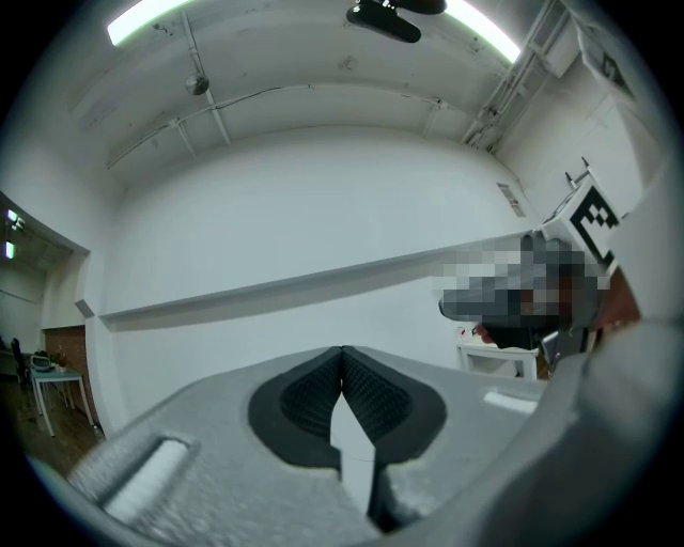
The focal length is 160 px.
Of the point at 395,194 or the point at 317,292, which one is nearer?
the point at 317,292

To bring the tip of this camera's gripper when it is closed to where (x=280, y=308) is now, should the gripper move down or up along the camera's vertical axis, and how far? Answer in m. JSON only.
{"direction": "down", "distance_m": 0.185}

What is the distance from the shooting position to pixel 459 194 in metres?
1.259

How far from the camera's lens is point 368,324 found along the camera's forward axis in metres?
0.988

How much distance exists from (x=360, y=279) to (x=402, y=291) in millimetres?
307

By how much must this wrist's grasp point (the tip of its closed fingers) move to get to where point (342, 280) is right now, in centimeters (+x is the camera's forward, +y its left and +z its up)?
(95.9, -0.2, -1.0)

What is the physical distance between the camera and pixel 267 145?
1.230 metres

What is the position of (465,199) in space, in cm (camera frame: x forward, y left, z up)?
(125.5, -120.5, 69.7)

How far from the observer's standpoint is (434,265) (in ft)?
3.819

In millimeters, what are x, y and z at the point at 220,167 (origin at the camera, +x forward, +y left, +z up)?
(1114, 1100, 952)

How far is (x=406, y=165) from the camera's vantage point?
1.296 m

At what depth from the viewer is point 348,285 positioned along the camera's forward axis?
3.477ft

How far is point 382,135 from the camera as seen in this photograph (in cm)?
144.0

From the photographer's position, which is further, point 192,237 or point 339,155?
point 339,155

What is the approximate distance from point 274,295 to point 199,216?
863 mm

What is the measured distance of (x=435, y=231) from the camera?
3.550 ft

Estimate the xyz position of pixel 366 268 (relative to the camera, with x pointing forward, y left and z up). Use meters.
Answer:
(1.070, -0.168, 0.016)

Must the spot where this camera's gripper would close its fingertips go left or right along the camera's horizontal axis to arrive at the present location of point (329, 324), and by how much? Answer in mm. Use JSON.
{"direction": "left", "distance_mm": 79}

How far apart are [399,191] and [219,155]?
1750mm

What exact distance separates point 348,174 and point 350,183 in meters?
0.101

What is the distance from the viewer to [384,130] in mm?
1482

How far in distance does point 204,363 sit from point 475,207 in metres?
2.579

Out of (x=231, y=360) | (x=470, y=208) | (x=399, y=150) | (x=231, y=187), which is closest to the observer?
(x=231, y=360)

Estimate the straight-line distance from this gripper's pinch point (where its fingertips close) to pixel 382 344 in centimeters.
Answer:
97.1

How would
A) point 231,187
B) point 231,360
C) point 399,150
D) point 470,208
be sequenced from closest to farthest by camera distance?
point 231,360, point 231,187, point 470,208, point 399,150

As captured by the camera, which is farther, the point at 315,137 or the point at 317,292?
the point at 315,137

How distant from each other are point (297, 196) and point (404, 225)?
0.786 meters
